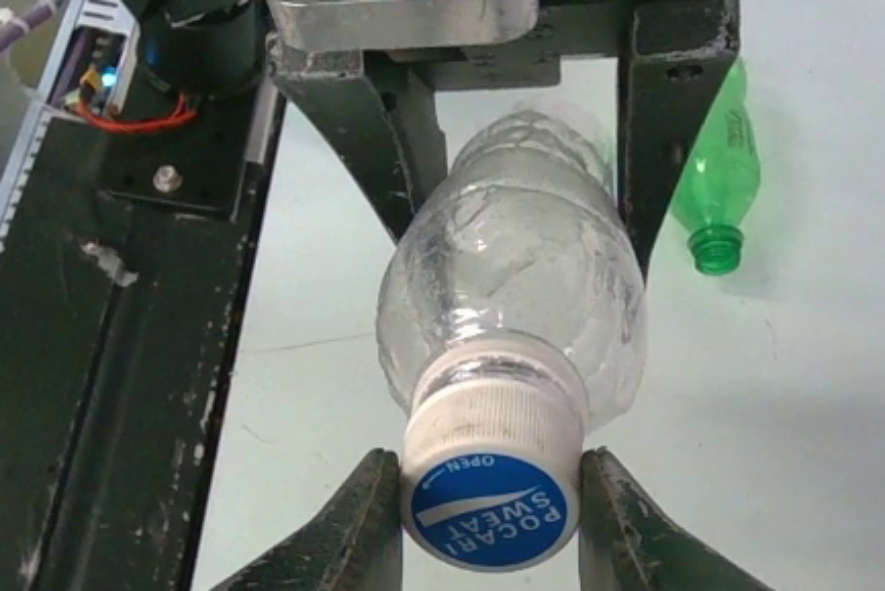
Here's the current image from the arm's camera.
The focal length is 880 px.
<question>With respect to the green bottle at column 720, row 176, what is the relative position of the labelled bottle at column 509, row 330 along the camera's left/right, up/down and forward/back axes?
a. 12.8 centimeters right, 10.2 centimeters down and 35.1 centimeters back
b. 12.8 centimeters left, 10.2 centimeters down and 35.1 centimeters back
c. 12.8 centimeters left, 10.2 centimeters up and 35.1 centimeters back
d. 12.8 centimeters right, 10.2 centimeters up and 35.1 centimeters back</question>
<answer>b.</answer>
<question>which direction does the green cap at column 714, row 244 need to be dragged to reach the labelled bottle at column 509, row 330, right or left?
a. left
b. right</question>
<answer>a.</answer>
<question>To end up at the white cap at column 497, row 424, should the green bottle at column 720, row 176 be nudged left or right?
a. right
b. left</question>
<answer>b.</answer>
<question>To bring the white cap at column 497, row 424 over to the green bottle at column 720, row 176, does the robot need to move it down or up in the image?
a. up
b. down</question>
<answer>a.</answer>
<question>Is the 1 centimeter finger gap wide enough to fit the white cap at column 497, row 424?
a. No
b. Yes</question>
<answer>a.</answer>
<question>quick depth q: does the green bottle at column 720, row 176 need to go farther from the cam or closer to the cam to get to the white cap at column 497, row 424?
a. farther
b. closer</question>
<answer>b.</answer>
